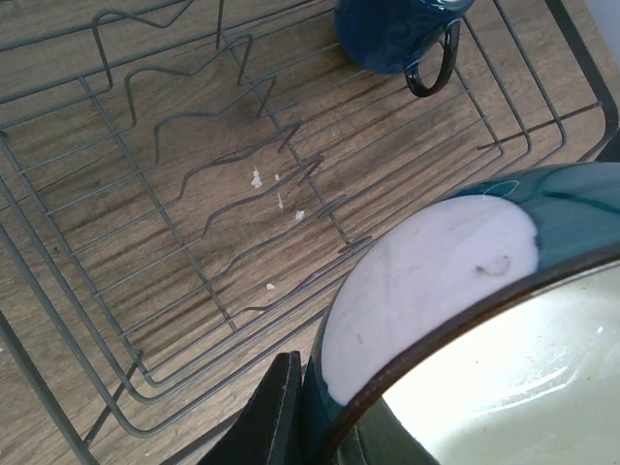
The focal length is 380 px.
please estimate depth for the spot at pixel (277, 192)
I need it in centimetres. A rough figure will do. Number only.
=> 31
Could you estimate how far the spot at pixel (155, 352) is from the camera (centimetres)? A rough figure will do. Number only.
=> 27
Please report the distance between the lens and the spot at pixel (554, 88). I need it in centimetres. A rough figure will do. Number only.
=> 44
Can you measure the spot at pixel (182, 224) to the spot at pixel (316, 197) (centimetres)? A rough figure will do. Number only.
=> 11
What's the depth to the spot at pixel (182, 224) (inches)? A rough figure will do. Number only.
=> 11
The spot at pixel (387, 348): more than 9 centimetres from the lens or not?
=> No
